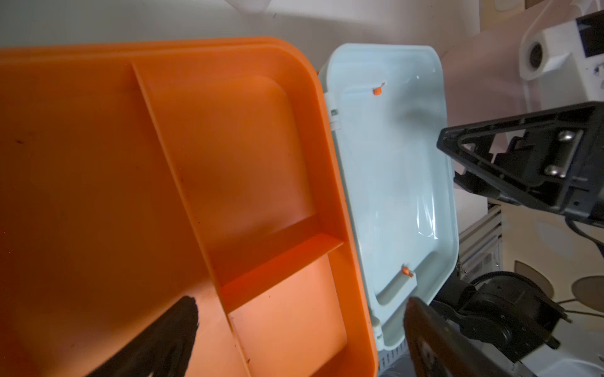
move to the lid @ [382, 83] in tool frame (inches; positive means right and down and forward): [3, -3, 6]
